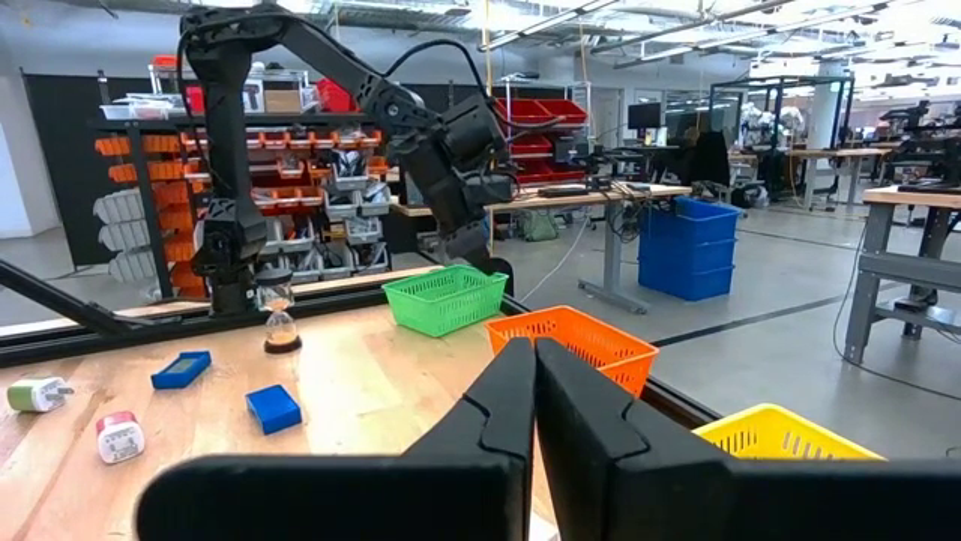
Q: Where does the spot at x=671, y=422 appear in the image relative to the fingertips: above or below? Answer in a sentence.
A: The spot at x=671, y=422 appears below the fingertips in the image.
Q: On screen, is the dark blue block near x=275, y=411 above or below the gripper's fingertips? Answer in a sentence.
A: In the image, the dark blue block near x=275, y=411 is below the gripper's fingertips.
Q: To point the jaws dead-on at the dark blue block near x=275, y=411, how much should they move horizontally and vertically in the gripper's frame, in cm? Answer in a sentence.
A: In the end effector's frame, pointing the fingers straight at the dark blue block near x=275, y=411 calls for a shift of 20.5 centimeters left and 21.7 centimeters down.
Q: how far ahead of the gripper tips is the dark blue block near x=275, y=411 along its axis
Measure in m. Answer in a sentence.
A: Along the gripper's pointing direction, the dark blue block near x=275, y=411 lies ahead of the fingertips by 0.281 meters.
